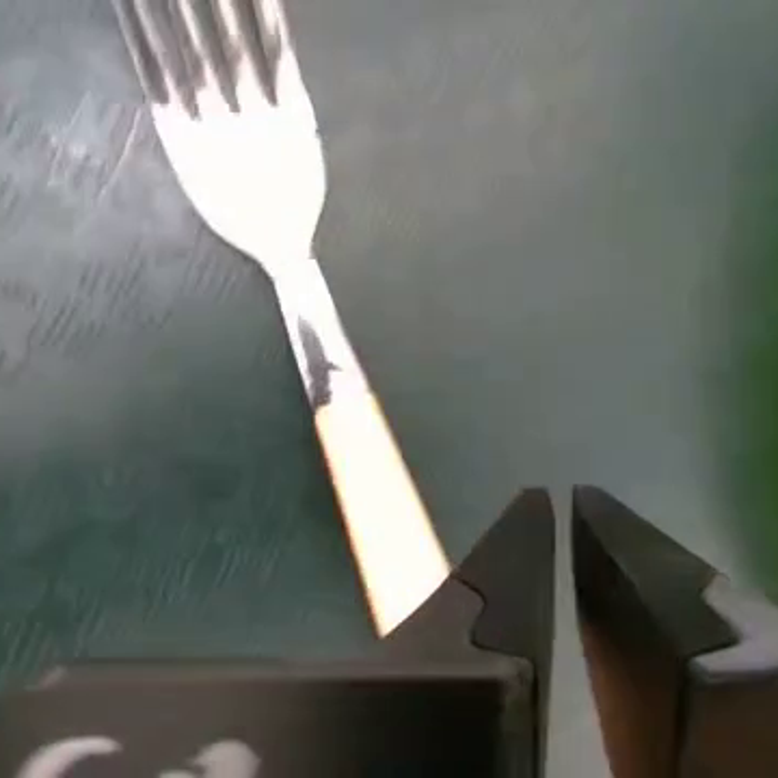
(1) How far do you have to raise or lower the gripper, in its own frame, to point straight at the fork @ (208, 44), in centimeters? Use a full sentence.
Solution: The up/down offset of the fork @ (208, 44) from the tool axis, in gripper coordinates, is 7.0 cm up.
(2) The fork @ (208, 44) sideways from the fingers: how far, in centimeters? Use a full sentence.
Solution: Centering the tool tip on the fork @ (208, 44) calls for a sideways translation of 5.7 cm left.
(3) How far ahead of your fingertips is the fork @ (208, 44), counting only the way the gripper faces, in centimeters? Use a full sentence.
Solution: The gripper's remaining advance to be level with the fork @ (208, 44) is 2.8 cm.
